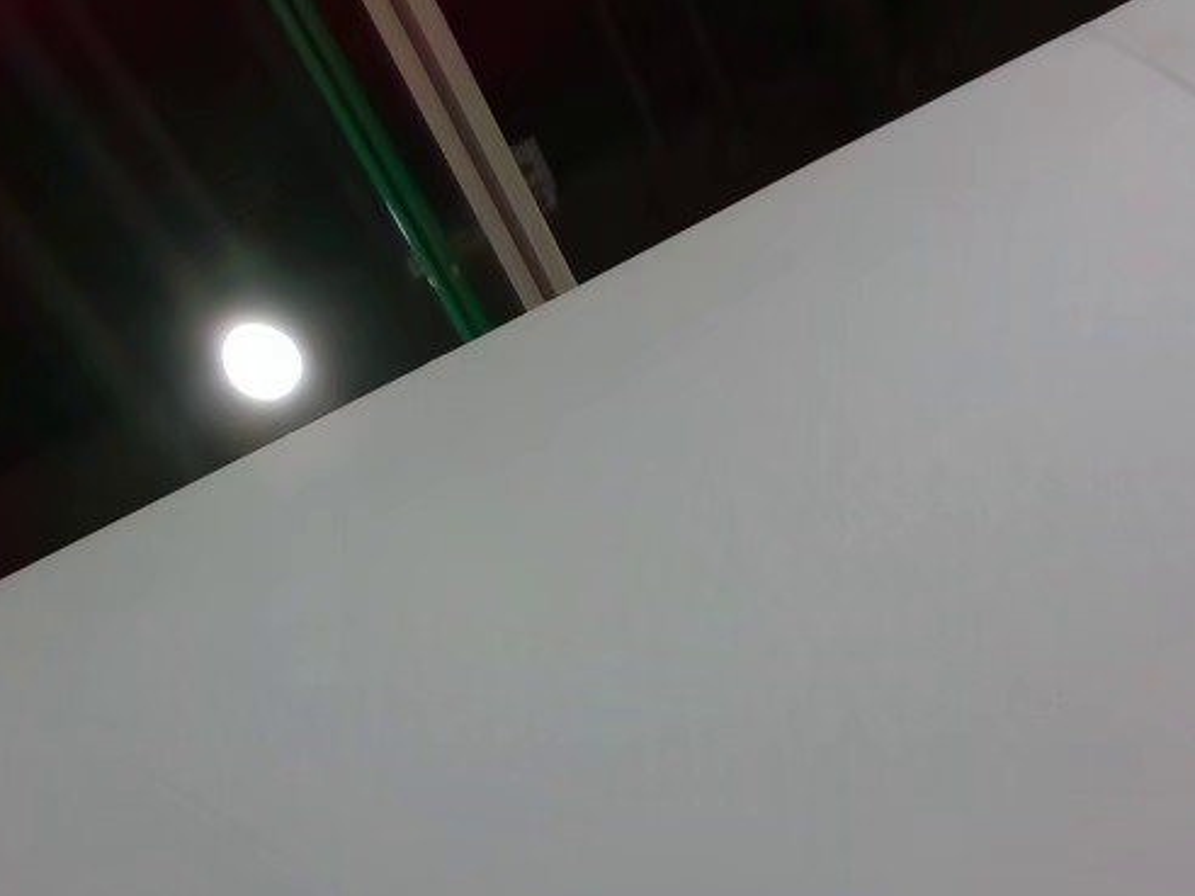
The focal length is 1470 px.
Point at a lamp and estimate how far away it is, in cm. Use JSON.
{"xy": [263, 360], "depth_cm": 382.6}
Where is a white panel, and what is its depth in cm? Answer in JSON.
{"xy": [640, 790], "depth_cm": 72.3}
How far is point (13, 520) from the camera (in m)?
3.957
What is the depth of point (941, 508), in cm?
79.9
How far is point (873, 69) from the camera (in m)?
3.736
